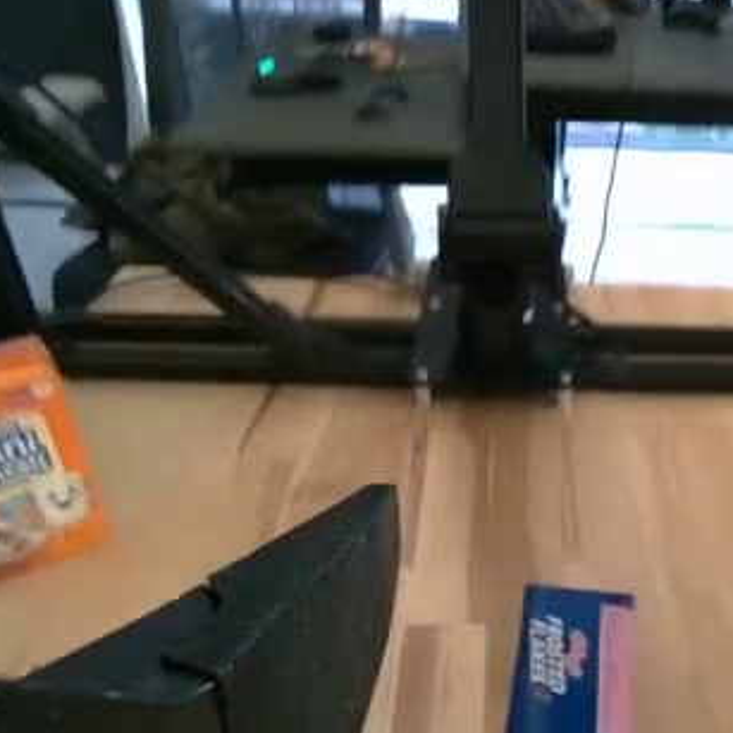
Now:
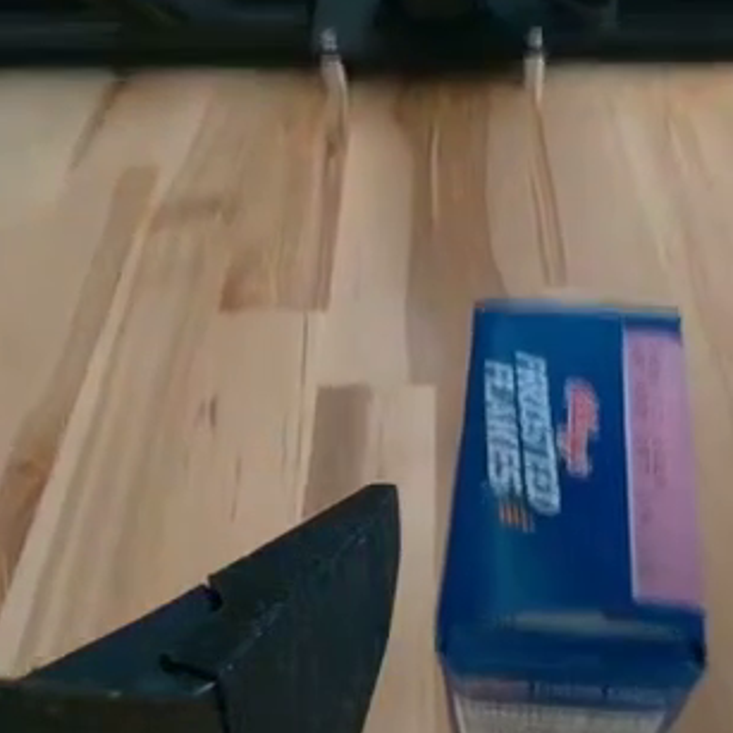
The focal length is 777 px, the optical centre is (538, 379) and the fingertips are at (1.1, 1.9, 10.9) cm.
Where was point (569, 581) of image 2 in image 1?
[566, 727]
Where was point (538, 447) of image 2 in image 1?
[555, 665]
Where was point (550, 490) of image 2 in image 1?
[560, 684]
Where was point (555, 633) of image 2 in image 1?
out of view
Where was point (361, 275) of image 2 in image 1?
[437, 543]
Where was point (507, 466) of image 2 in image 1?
[539, 673]
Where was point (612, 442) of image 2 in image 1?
[593, 662]
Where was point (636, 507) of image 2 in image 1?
[602, 694]
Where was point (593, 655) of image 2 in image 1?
out of view
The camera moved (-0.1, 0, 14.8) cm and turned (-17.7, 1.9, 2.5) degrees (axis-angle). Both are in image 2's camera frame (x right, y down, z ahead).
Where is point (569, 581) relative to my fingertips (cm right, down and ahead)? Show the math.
In image 1: (566, 727)
Lens distortion: small
Corrected for the turn = (566, 727) rotated by (17.7, -1.9, -2.5) degrees = (548, 466)
Parallax in y = 466 - 581 = -115 px
Pixels from centre = 466 - 379 = 87 px
Depth = (focal length * move down - pixels from centre * move ahead) / parallax = (777 * 0 - 87 * 14.8) / (-115) = (0 - 1287.6) / (-115) = -1287.6 / (-115) = 11.2 cm
Right of the camera = (x - centre x) * depth / focal length = (569 - 538) * 11.2 / 777 = 0.4 cm
Down from the camera = (y - centre y) * depth / focal length = (581 - 379) * 11.2 / 777 = 2.9 cm
Offset = (right, down, depth) - fingertips = (0.4, 2.9, 11.2) - (1.1, 1.9, 10.9) = (-0.7, 1.0, 0.3) cm
Between the fingers? maybe
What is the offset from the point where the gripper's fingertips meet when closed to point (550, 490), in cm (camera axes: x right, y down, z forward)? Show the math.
In image 1: (560, 684)
Lens distortion: small
Corrected for the turn = (560, 684) rotated by (17.7, -1.9, -2.5) degrees = (541, 429)
Parallax in y = 429 - 490 = -61 px
Pixels from centre = 429 - 379 = 50 px
Depth = (focal length * move down - pixels from centre * move ahead) / parallax = (777 * 0 - 50 * 14.8) / (-61) = (0 - 740) / (-61) = -740 / (-61) = 12.1 cm
Right of the camera = (x - centre x) * depth / focal length = (550 - 538) * 12.1 / 777 = 0.2 cm
Down from the camera = (y - centre y) * depth / focal length = (490 - 379) * 12.1 / 777 = 1.7 cm
Offset = (right, down, depth) - fingertips = (0.2, 1.7, 12.1) - (1.1, 1.9, 10.9) = (-0.9, -0.2, 1.2) cm
Between the fingers? maybe
